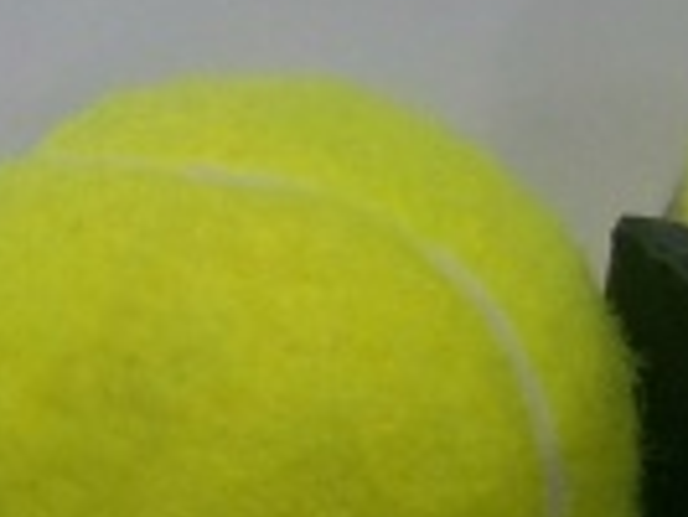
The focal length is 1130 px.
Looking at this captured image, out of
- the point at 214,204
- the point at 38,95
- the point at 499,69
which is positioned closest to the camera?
the point at 214,204

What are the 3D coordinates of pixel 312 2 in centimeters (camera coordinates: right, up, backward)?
(-0.5, 3.7, -17.0)

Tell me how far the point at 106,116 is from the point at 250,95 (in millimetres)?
10

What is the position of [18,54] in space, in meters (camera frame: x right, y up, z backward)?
(-0.045, 0.028, -0.153)

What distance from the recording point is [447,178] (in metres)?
0.077

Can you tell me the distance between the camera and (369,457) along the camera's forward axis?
0.063 metres

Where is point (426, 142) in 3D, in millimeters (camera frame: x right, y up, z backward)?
(5, 8, -80)

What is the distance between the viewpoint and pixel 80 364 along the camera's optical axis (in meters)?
0.063

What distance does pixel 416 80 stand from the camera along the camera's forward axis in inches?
6.58

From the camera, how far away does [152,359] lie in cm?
6.3

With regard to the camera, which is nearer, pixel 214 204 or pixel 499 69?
pixel 214 204

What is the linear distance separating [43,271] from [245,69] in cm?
9.8

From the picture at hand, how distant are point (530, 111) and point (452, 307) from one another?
0.346 feet

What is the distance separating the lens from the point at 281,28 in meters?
0.166

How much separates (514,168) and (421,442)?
0.340 feet

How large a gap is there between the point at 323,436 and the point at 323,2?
0.385 feet

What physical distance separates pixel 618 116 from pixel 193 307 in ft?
0.396

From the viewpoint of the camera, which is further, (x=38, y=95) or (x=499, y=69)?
(x=499, y=69)

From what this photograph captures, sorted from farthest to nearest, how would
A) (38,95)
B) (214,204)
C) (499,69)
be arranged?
(499,69), (38,95), (214,204)

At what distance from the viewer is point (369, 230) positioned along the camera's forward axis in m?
0.069

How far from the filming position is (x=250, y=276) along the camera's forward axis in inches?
2.57

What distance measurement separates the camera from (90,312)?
0.211ft
